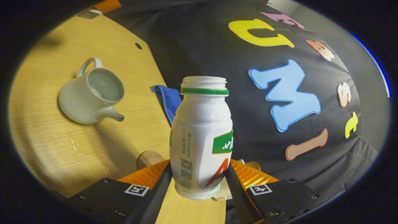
required jaw opening for the bottle at 201,140 - 5.4 cm
